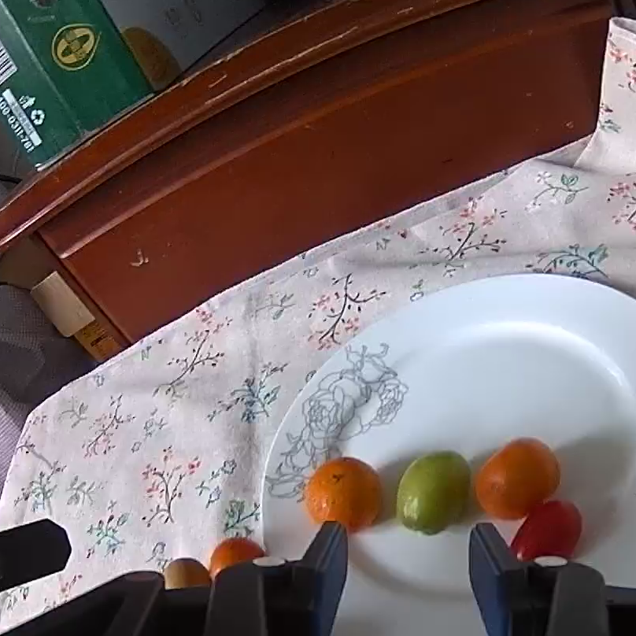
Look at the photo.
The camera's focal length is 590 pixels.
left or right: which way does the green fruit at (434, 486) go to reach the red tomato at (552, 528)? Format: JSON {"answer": "right"}
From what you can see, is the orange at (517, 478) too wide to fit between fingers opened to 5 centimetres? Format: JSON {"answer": false}
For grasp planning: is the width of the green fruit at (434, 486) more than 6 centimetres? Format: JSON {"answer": false}
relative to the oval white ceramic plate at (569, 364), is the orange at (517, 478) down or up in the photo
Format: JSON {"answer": "down"}
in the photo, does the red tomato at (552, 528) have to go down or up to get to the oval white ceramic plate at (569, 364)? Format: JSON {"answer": "up"}
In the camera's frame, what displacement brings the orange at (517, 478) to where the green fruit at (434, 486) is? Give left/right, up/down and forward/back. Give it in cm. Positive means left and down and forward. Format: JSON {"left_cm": 3.0, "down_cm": 0.5, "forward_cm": 1.8}
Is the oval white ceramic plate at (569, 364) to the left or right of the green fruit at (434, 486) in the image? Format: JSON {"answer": "right"}
